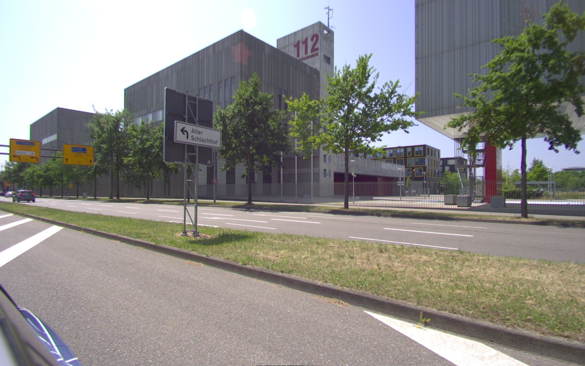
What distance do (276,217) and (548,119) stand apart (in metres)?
14.7

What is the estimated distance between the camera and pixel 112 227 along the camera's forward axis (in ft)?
34.7

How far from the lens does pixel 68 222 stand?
12028 millimetres

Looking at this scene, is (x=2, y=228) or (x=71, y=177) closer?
(x=2, y=228)

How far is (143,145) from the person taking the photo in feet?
133

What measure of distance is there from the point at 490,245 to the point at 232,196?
34.3m

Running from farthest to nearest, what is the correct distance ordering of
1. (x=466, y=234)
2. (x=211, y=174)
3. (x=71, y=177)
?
1. (x=71, y=177)
2. (x=211, y=174)
3. (x=466, y=234)

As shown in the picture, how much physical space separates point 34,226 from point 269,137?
18488 millimetres

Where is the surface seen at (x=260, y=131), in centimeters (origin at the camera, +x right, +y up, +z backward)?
(-272, 479, -2955)

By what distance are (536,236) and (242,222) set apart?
36.5ft

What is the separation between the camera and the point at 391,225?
13138 millimetres

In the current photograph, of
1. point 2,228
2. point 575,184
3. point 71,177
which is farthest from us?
point 71,177

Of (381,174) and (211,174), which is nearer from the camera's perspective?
(211,174)

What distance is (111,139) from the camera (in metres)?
44.1

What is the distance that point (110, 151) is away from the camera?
143ft

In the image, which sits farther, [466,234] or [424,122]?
[424,122]

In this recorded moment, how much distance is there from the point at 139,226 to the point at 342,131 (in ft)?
46.6

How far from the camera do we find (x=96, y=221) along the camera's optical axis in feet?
40.0

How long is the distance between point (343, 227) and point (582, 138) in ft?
39.5

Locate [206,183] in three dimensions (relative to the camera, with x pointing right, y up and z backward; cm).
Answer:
(-1241, -28, -4602)

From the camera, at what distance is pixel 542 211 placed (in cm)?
1967

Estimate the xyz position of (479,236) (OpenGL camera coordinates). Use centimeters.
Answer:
(609, -167, -966)

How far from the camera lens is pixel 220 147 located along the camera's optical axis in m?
9.15
